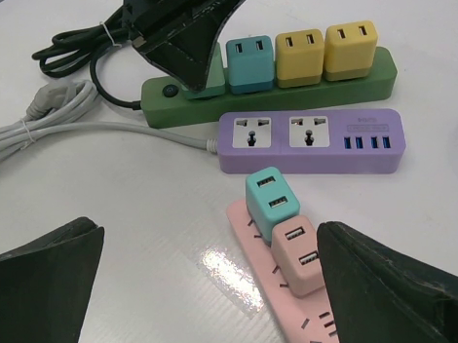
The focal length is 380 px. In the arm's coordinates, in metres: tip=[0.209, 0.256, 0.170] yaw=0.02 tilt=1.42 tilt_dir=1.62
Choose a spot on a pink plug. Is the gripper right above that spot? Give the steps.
Pink plug: at (304, 252)
Going straight down, the gripper lands at: (244, 318)
Gap right in the image: about 0.043 m
Gap up in the image: about 0.022 m
Image right, in the arm's axes = (cos(yaw), sin(yaw)) = (cos(0.02), sin(0.02)) = (1.000, 0.020)
Image up, in the arm's axes = (-sin(yaw), cos(yaw)) = (-0.020, 1.000)
Move = gap right * image right + gap up * image up = 0.043 * (1.000, 0.020) + 0.022 * (-0.020, 1.000) = (0.043, 0.023) m
Goal = tip + move = (0.209, 0.256) + (0.043, 0.023) = (0.252, 0.279) m
Distance to move = sqrt(0.043^2 + 0.023^2) = 0.049 m
Lined up (within 0.02 m)? 0.049 >= 0.02, so no
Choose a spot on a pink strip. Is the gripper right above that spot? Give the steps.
Pink strip: at (316, 330)
Going straight down, the gripper lands at: (244, 318)
Gap right in the image: about 0.049 m
Gap up in the image: about -0.015 m
Image right, in the arm's axes = (cos(yaw), sin(yaw)) = (cos(0.02), sin(0.02)) = (1.000, 0.020)
Image up, in the arm's axes = (-sin(yaw), cos(yaw)) = (-0.020, 1.000)
Move = gap right * image right + gap up * image up = 0.049 * (1.000, 0.020) + (-0.015) * (-0.020, 1.000) = (0.049, -0.014) m
Goal = tip + move = (0.209, 0.256) + (0.049, -0.014) = (0.258, 0.242) m
Distance to move = sqrt(0.049^2 + (-0.014)^2) = 0.051 m
Lined up (within 0.02 m)? 0.051 >= 0.02, so no
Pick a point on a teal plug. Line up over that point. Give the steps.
Teal plug: at (272, 202)
Going straight down, the gripper lands at: (244, 318)
Gap right in the image: about 0.026 m
Gap up in the image: about 0.059 m
Image right, in the arm's axes = (cos(yaw), sin(yaw)) = (cos(0.02), sin(0.02)) = (1.000, 0.020)
Image up, in the arm's axes = (-sin(yaw), cos(yaw)) = (-0.020, 1.000)
Move = gap right * image right + gap up * image up = 0.026 * (1.000, 0.020) + 0.059 * (-0.020, 1.000) = (0.025, 0.060) m
Goal = tip + move = (0.209, 0.256) + (0.025, 0.060) = (0.234, 0.316) m
Distance to move = sqrt(0.025^2 + 0.060^2) = 0.065 m
Already lined up (within 0.02 m)? 0.065 >= 0.02, so no
